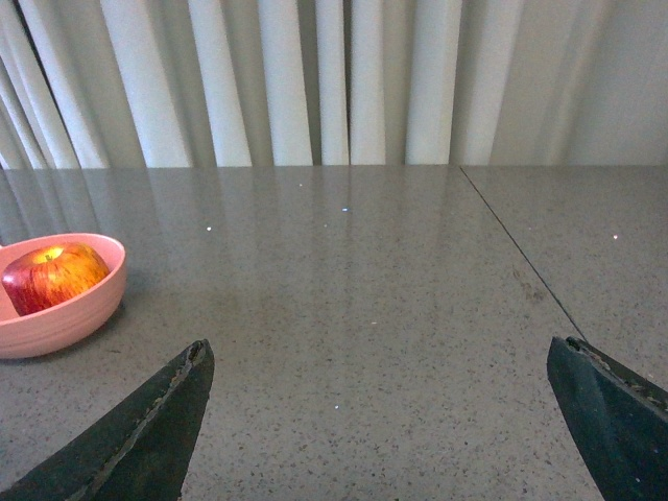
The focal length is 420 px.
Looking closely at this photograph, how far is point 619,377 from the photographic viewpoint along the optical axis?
8.0 centimetres

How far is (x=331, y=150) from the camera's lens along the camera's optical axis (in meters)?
0.705

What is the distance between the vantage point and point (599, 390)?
82mm

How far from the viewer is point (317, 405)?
0.278 m

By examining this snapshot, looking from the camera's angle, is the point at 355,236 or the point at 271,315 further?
the point at 355,236

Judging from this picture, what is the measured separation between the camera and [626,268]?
42.0 centimetres

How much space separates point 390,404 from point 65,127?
0.724 m

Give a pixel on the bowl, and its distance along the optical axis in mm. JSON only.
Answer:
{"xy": [57, 319], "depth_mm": 288}

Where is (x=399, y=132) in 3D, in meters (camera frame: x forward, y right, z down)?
(0.712, 0.111, -0.212)

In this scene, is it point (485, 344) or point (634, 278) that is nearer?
point (485, 344)

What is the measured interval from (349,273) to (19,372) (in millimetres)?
282

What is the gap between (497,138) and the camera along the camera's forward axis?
2.314ft

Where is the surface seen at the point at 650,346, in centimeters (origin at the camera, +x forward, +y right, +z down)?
(32.4, 24.9, 7.1)

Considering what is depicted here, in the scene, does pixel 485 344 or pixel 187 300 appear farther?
pixel 187 300

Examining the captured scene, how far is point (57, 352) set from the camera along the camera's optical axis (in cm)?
32.4

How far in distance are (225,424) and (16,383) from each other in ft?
0.538

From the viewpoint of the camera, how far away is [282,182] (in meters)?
0.644

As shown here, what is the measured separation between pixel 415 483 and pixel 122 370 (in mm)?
222
